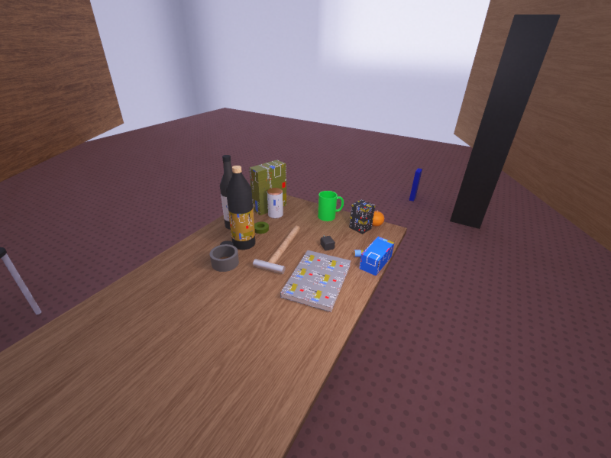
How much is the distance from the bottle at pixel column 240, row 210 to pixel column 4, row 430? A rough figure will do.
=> Around 0.76 meters.
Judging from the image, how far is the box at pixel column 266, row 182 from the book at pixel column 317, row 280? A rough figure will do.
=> 0.54 meters or so.
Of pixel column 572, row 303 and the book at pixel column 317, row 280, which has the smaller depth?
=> the book at pixel column 317, row 280
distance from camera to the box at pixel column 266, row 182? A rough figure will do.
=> Looks like 1.35 meters.
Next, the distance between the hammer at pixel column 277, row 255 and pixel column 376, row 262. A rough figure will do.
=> The distance is about 0.34 meters.
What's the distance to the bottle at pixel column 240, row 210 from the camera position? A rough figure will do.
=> It's roughly 1.09 meters from the lens.
